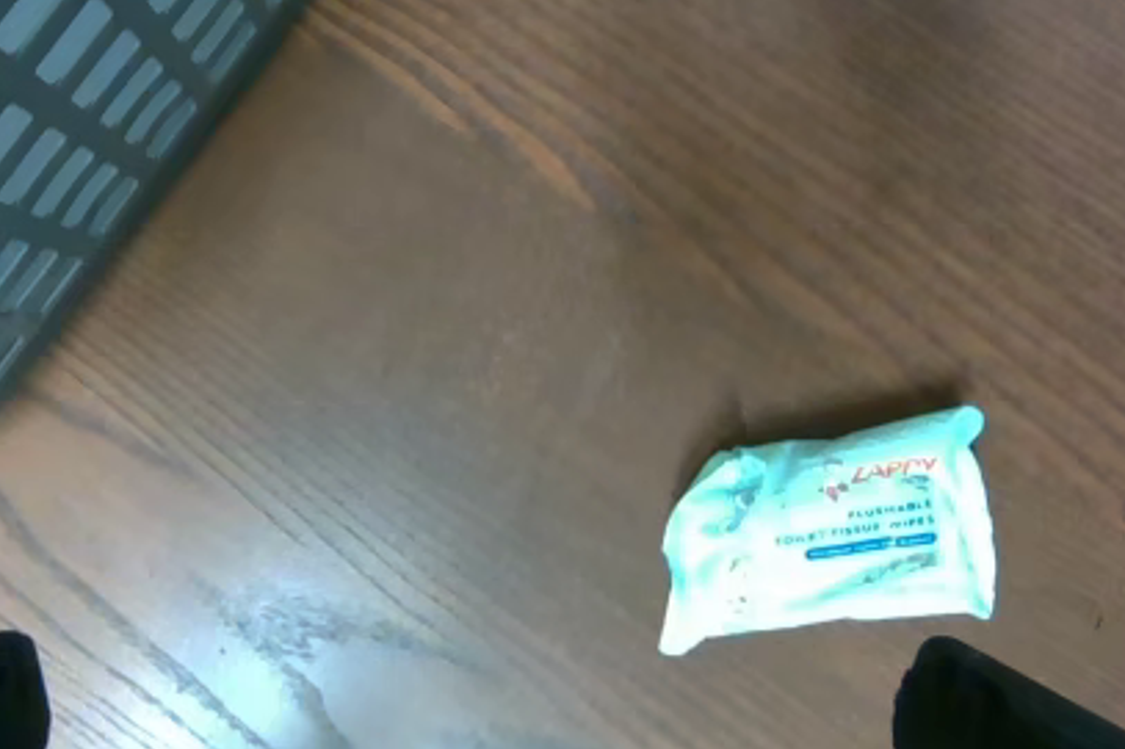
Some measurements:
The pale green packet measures 6.4 cm across.
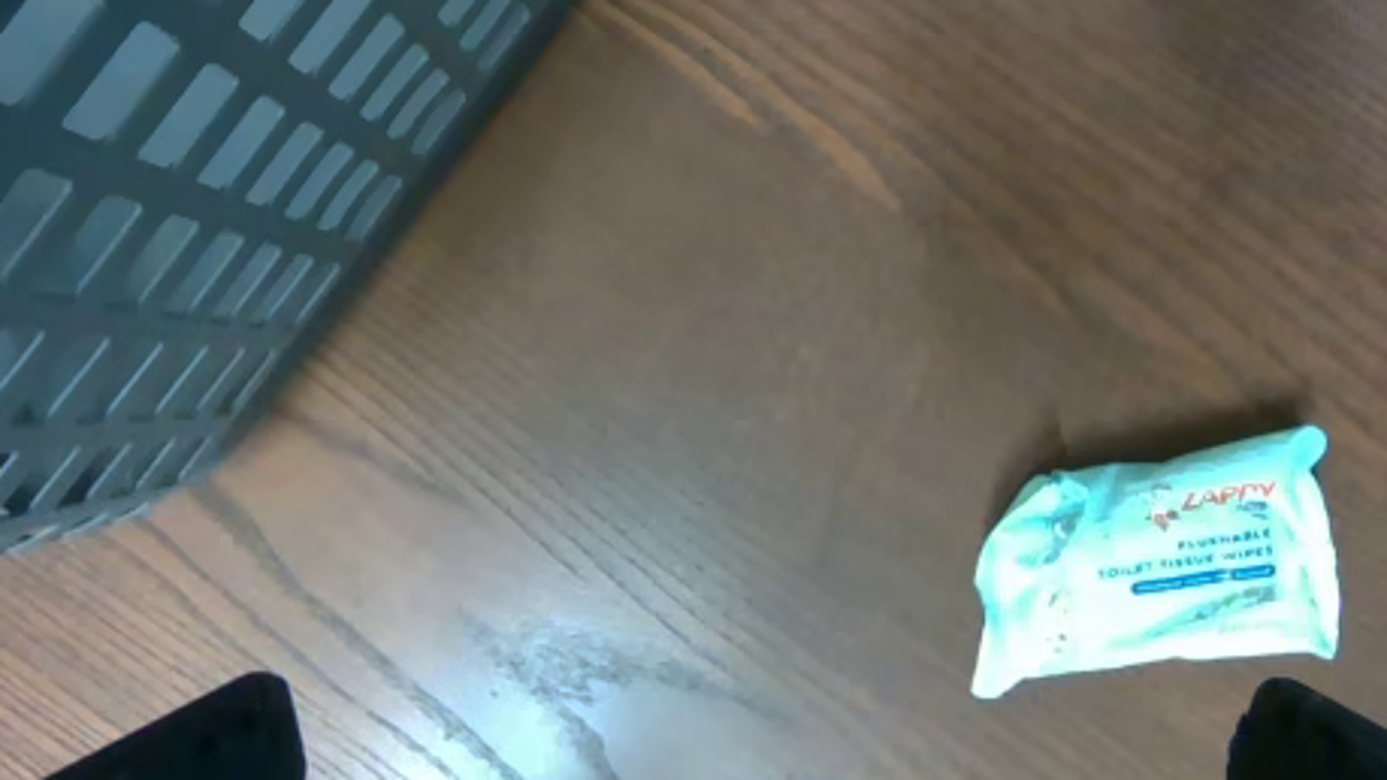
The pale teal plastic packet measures 6.5 cm across.
